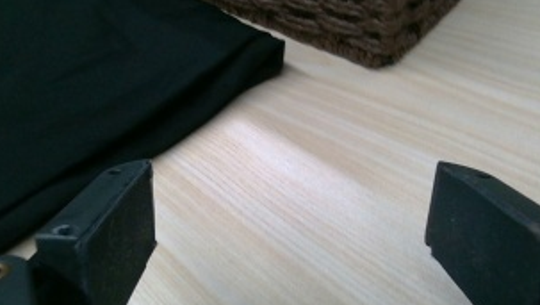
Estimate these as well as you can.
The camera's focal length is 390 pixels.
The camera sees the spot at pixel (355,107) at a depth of 7.4 in.
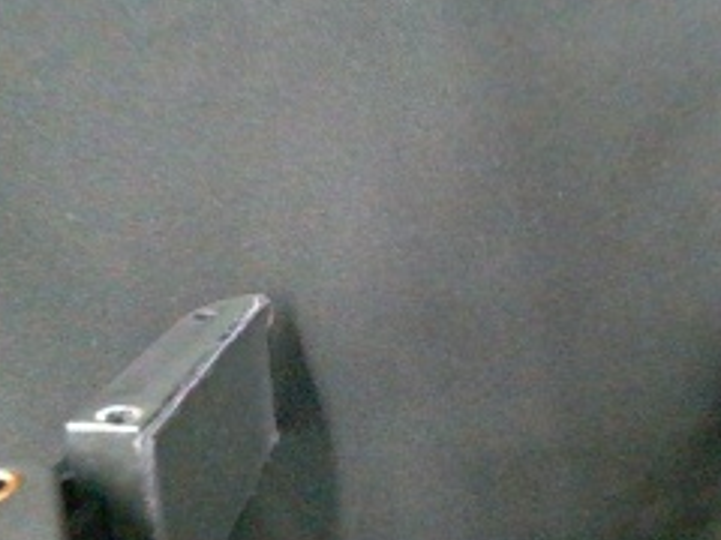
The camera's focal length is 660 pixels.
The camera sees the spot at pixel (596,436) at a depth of 4.5 in.
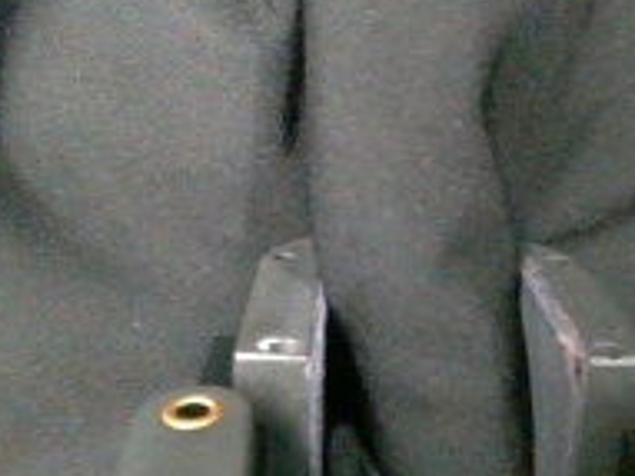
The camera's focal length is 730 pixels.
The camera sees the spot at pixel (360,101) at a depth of 3.4 in.
